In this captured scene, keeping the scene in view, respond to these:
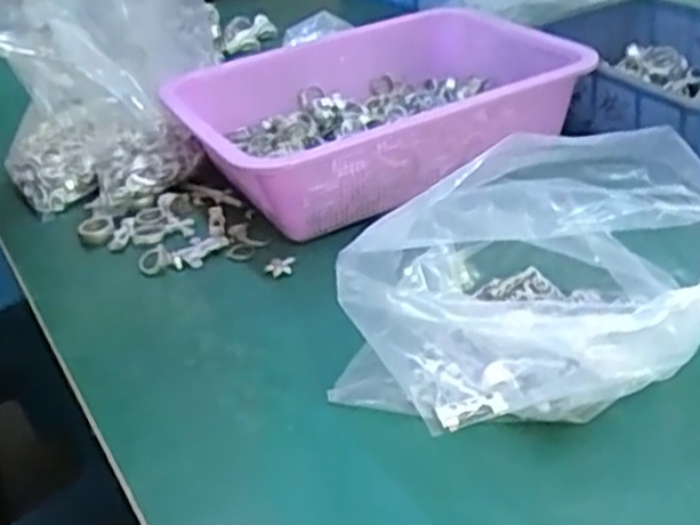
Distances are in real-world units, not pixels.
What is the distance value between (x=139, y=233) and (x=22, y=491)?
869 mm

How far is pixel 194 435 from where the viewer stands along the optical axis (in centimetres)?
43.0

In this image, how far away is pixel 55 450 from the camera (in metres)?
1.316

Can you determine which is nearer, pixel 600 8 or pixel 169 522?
pixel 169 522

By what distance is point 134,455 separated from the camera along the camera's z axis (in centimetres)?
42.8

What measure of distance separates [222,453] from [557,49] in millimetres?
408

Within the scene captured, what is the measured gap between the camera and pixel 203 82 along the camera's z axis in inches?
26.52

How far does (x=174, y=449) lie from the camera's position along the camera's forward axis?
1.390 feet

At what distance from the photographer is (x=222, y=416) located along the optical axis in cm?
43.9

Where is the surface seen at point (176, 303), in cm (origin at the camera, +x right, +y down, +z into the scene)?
(-11.3, 2.6, 54.3)

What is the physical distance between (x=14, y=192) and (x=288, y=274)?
0.939ft

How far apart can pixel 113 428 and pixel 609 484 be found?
0.256m

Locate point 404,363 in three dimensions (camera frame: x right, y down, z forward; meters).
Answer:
(0.028, 0.051, 0.416)

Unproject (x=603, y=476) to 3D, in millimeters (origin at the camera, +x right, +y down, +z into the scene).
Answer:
(118, 100, 380)

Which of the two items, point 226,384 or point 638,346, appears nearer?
point 638,346

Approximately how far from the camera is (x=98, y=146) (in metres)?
0.688

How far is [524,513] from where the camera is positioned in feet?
1.213

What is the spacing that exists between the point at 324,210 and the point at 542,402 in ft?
0.809

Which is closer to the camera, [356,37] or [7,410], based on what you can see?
[356,37]

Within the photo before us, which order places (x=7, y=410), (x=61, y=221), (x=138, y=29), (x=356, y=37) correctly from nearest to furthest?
(x=61, y=221), (x=356, y=37), (x=138, y=29), (x=7, y=410)

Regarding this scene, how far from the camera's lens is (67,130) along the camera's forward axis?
72.2cm

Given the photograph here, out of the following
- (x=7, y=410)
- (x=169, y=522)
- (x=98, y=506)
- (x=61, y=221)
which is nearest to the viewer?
(x=169, y=522)

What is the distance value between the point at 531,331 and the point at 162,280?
29.5cm
